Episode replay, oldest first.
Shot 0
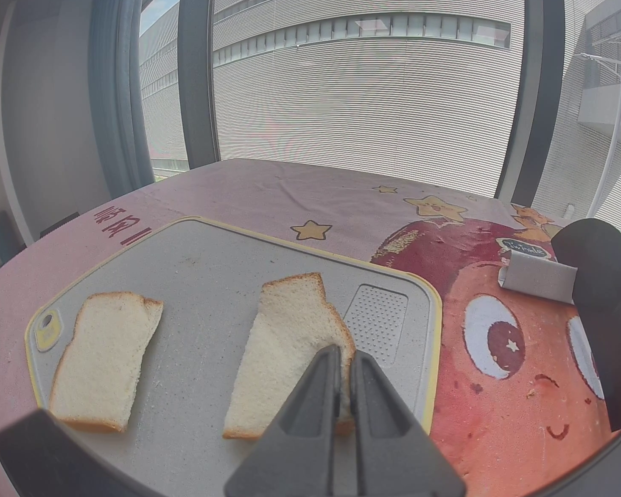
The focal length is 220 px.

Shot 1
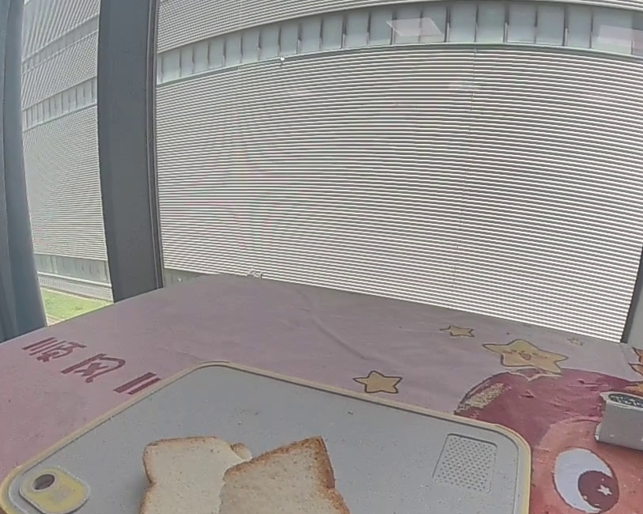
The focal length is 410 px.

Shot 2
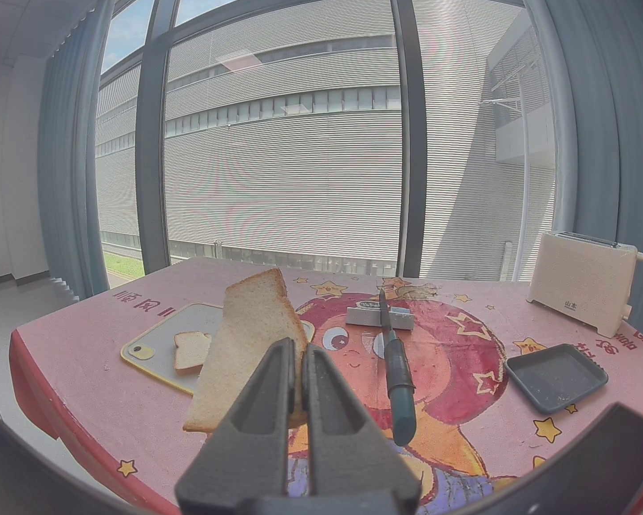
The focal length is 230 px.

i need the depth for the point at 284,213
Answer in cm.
109.1 cm
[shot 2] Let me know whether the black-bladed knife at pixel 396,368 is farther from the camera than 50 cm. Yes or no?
no
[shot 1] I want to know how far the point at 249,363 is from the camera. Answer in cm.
33.9 cm
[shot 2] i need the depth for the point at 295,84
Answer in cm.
88.4 cm
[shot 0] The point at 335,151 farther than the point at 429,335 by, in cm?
74.2 cm
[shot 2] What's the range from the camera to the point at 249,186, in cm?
109.3 cm
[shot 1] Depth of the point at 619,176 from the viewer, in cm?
70.7 cm
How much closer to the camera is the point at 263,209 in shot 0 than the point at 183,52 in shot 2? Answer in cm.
67.6 cm
